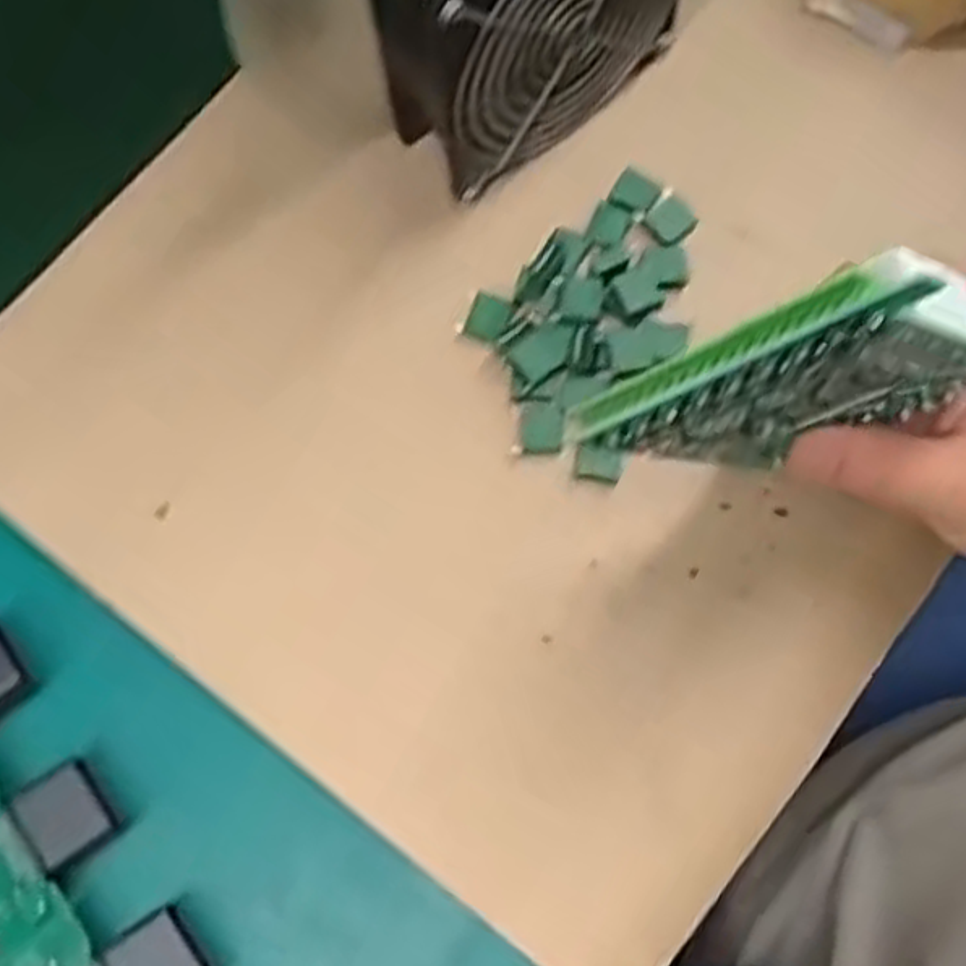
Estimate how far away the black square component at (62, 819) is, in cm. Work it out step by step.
Opposite edges: (23, 841), (101, 792)
Actual size ≈ 3.2 cm
Size in the image = √((101 − 23)² + (841 − 792)²) = 92 px
Focal length ≈ 1130 px
Depth = focal length × actual size ÷ size in the image = 1130 × 3.2 ÷ 92 = 39.3 cm
